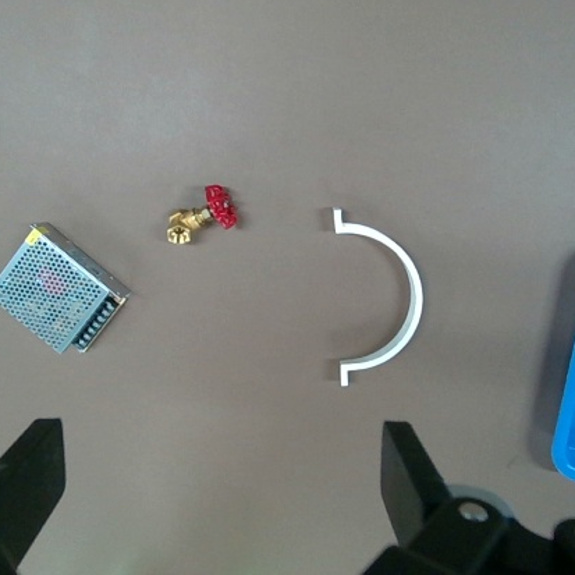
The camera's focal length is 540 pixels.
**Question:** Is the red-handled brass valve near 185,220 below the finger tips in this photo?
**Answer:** No.

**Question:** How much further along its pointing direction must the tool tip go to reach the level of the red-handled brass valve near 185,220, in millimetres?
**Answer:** Roughly 428 millimetres.

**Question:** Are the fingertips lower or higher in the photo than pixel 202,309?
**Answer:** The fingertips are lower in the photo.

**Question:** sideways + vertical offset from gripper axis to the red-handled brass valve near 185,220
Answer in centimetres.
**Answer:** Aligning the claw with the red-handled brass valve near 185,220 in the tool frame takes 6.7 centimetres left and 5.3 centimetres up.

